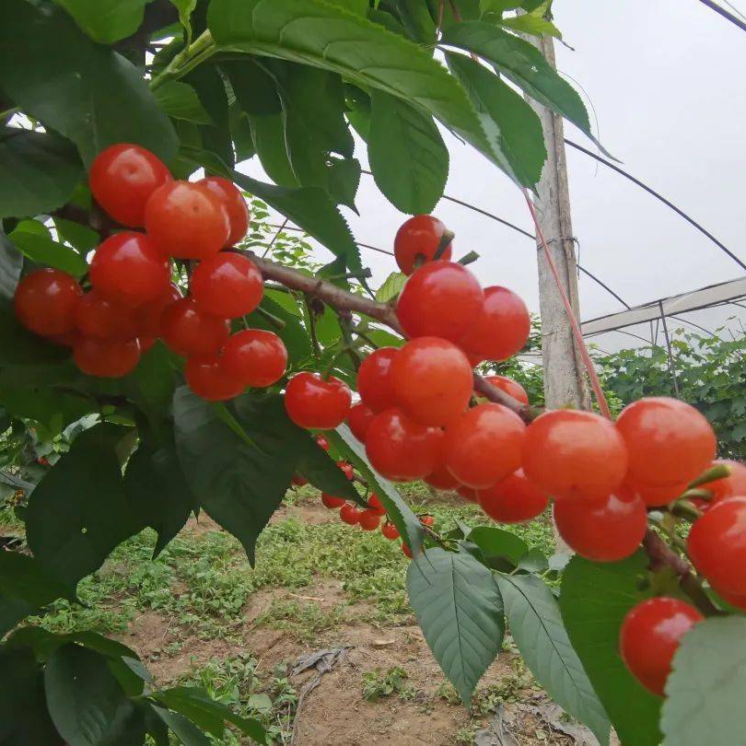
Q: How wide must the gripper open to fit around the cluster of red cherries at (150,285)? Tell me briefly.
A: Probably around 7.1 centimetres.
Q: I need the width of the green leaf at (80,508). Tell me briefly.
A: I'd estimate 4.5 centimetres.
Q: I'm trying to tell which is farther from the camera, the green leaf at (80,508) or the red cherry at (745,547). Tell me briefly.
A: The green leaf is farther.
